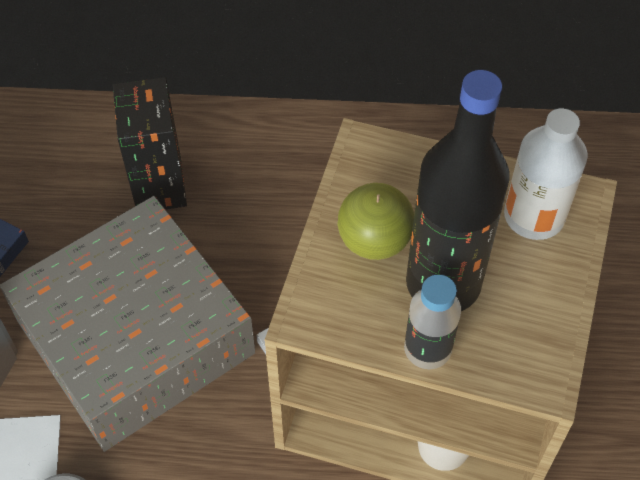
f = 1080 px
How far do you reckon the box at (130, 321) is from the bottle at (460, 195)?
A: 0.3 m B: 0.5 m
B: 0.5 m
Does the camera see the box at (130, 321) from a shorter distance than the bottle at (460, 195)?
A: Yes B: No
B: No
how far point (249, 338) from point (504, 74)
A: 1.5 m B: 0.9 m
A: 1.5 m
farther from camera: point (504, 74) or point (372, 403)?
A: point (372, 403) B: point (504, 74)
B: point (504, 74)
